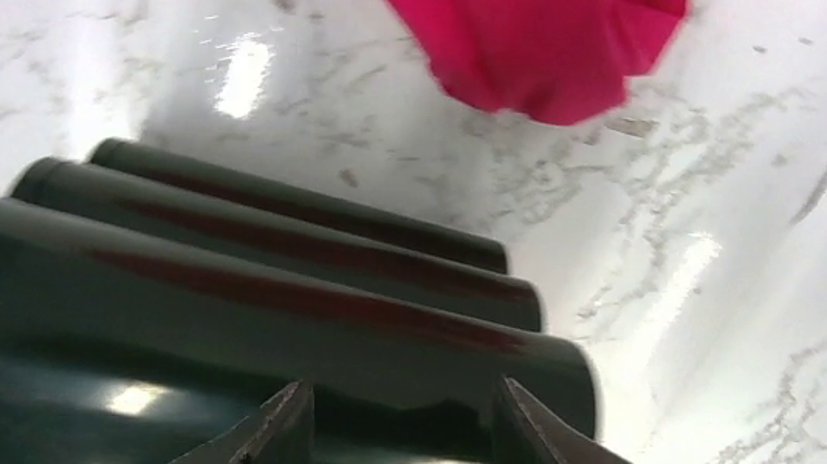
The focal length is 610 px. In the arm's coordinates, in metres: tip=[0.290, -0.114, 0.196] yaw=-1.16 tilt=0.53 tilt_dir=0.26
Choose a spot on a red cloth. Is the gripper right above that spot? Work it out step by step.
Red cloth: at (531, 30)
Where the gripper would land: (395, 378)
Error right in the picture ≈ 0.062 m
Error up in the picture ≈ 0.093 m
Picture right, in the arm's axes = (cos(yaw), sin(yaw)) = (cos(-1.16), sin(-1.16)) = (0.399, -0.917)
Picture up, in the arm's axes = (-sin(yaw), cos(yaw)) = (0.917, 0.399)
Move = error right · picture right + error up · picture up = 0.062 · (0.399, -0.917) + 0.093 · (0.917, 0.399) = (0.110, -0.020) m
Target = tip + move = (0.290, -0.114) + (0.110, -0.020) = (0.400, -0.134) m
Distance to move = √(0.110² + (-0.020)²) = 0.112 m
Lined up (within 0.02 m)? 0.112 ≥ 0.02, so no
